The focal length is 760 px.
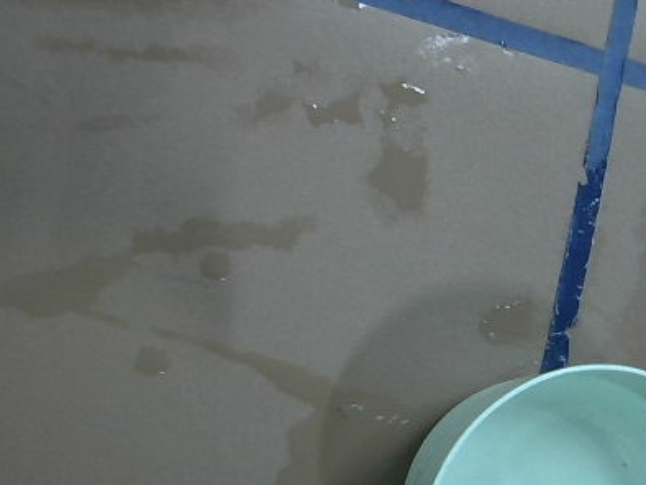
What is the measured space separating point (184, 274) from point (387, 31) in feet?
0.365

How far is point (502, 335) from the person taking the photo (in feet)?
0.923

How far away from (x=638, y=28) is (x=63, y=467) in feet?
0.862

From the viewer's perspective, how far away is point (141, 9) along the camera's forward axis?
0.826 ft

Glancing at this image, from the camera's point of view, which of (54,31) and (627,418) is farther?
(627,418)

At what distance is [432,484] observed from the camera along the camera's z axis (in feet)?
0.744

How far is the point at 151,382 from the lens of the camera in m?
0.248

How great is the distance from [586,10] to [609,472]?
17.1 cm

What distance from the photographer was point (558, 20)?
0.292 m

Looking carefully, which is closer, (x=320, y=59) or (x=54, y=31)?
(x=54, y=31)

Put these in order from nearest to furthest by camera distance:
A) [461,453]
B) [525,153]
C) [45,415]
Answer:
[45,415] < [461,453] < [525,153]

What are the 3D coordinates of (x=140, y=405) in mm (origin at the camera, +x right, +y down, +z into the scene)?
(-60, 54, 246)

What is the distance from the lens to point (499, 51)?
28.5 centimetres

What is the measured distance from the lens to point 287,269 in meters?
0.261

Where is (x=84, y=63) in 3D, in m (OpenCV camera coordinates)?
(-0.077, -0.058, 0.246)

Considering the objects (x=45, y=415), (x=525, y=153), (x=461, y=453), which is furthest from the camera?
(x=525, y=153)

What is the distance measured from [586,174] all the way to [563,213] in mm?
18

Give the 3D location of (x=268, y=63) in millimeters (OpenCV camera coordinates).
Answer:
(-19, -61, 262)

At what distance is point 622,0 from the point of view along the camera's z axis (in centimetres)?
29.9

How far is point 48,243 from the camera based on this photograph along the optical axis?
24.1 centimetres

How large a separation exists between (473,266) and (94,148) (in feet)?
0.454

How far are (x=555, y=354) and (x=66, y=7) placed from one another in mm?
210
